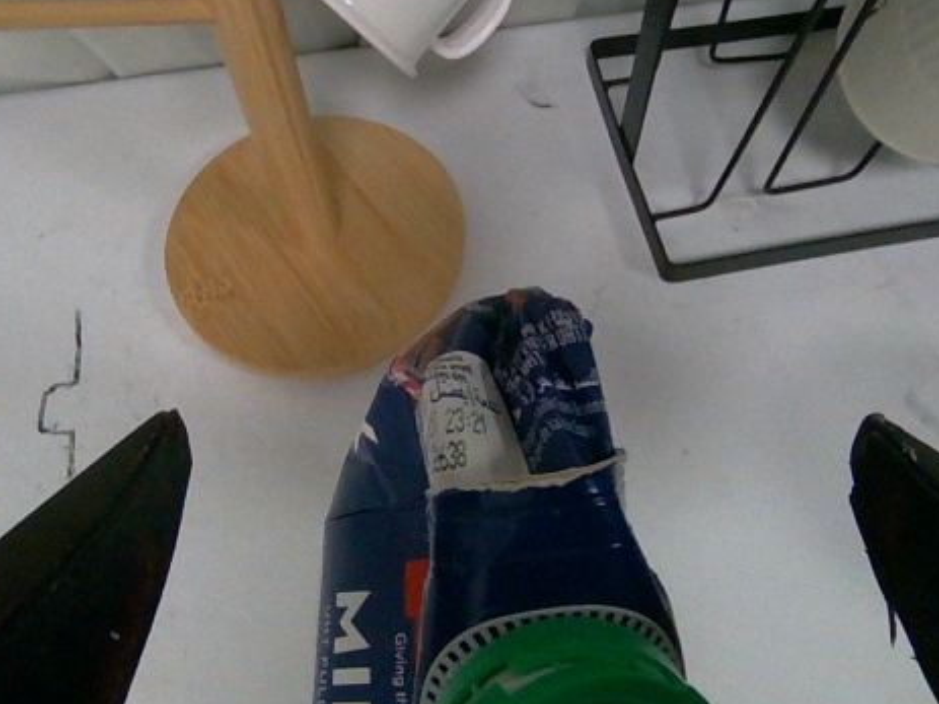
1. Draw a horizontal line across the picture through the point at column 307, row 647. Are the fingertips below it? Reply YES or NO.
NO
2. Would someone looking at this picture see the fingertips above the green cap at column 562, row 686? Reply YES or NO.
YES
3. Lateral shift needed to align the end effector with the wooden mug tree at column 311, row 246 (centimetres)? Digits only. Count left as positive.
+5.6
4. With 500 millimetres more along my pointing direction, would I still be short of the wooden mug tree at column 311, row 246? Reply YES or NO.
NO
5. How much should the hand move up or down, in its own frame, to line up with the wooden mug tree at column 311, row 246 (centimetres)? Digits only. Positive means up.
-9.2
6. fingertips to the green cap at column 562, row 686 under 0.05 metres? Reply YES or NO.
YES
